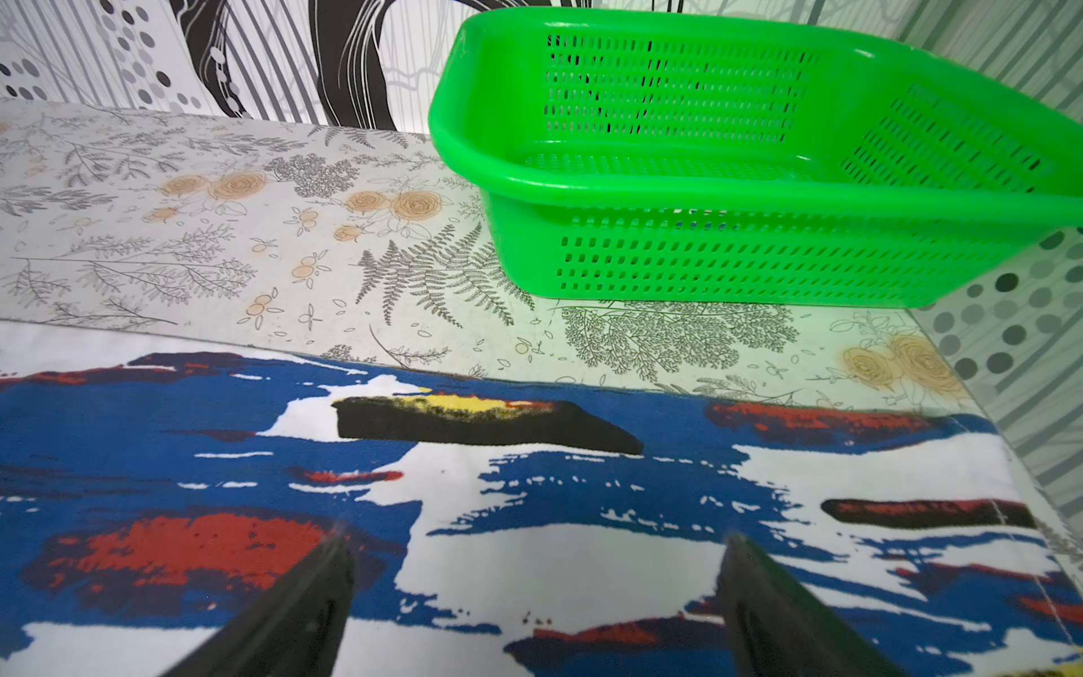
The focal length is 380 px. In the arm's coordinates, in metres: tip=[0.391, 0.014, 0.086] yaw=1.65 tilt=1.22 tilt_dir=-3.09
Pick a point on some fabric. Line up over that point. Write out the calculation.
Fabric: at (536, 537)
Where the gripper would land: (525, 612)
Gap right in the picture ≈ 0.004 m
Gap up in the picture ≈ 0.026 m
Picture right, in the arm's axes = (cos(yaw), sin(yaw)) = (cos(1.65), sin(1.65)) = (-0.079, 0.997)
Picture up, in the arm's axes = (-sin(yaw), cos(yaw)) = (-0.997, -0.079)
Move = gap right × picture right + gap up × picture up = 0.004 × (-0.079, 0.997) + 0.026 × (-0.997, -0.079) = (-0.026, 0.002) m
Goal = tip + move = (0.391, 0.014) + (-0.026, 0.002) = (0.365, 0.016) m
Length of the move = √((-0.026)² + 0.002²) = 0.026 m
Lined up already (within 0.02 m)? 0.026 ≥ 0.02, so no
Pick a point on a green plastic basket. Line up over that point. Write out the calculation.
Green plastic basket: at (690, 158)
Where the gripper would land: (525, 612)
Gap right in the picture ≈ 0.150 m
Gap up in the picture ≈ 0.344 m
Picture right, in the arm's axes = (cos(yaw), sin(yaw)) = (cos(1.65), sin(1.65)) = (-0.079, 0.997)
Picture up, in the arm's axes = (-sin(yaw), cos(yaw)) = (-0.997, -0.079)
Move = gap right × picture right + gap up × picture up = 0.150 × (-0.079, 0.997) + 0.344 × (-0.997, -0.079) = (-0.355, 0.122) m
Goal = tip + move = (0.391, 0.014) + (-0.355, 0.122) = (0.036, 0.136) m
Length of the move = √((-0.355)² + 0.122²) = 0.375 m
Lined up already (within 0.02 m)? 0.375 ≥ 0.02, so no
